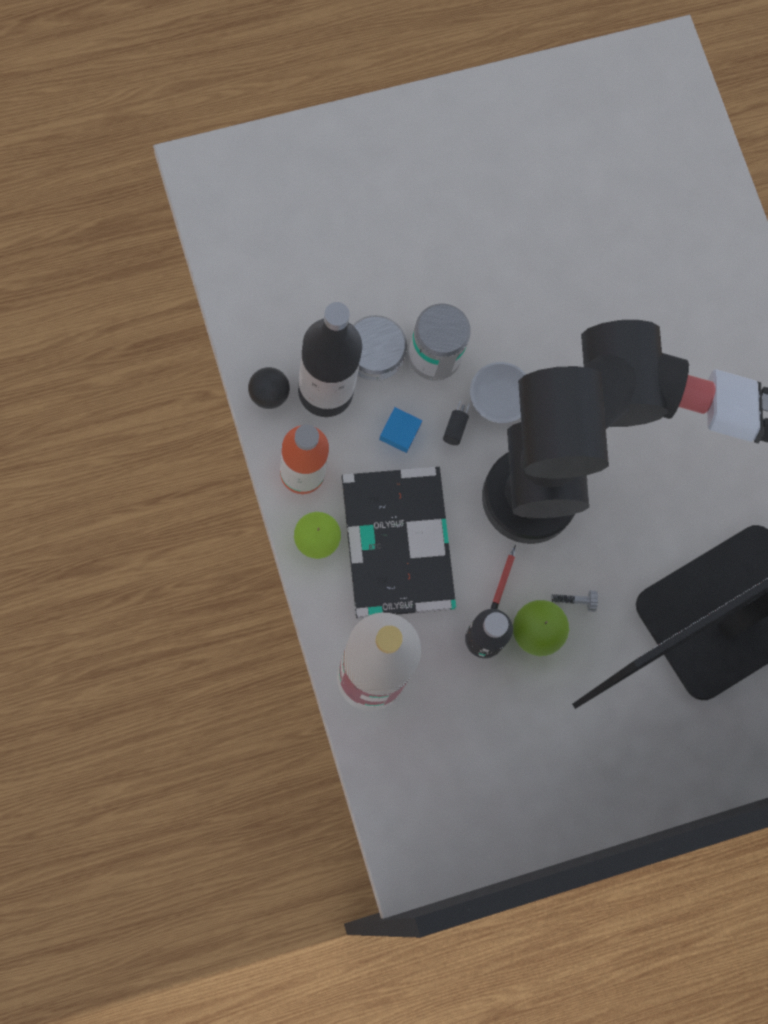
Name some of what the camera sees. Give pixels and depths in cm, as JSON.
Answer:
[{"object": "can", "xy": [380, 347], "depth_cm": 232.3}]

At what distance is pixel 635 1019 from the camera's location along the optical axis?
114.09 inches

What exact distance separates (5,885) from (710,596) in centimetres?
131.8

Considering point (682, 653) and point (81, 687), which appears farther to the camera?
point (81, 687)

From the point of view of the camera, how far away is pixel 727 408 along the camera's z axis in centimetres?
206.9

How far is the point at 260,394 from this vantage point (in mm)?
2279

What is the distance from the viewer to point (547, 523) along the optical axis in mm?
2283

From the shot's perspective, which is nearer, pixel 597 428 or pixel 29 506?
pixel 597 428

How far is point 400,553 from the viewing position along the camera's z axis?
2279mm

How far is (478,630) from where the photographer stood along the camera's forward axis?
2.19 meters

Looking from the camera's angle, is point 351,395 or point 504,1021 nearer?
point 351,395

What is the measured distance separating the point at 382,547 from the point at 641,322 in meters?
0.47

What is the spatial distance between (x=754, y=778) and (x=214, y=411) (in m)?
1.27

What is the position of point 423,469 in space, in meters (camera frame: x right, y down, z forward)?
(0.053, -0.057, 2.309)

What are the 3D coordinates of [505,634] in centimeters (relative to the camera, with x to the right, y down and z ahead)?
(15.5, 15.6, 218.2)

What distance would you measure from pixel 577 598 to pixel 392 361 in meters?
0.41

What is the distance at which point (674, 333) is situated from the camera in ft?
7.87

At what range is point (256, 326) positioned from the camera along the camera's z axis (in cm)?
235.4
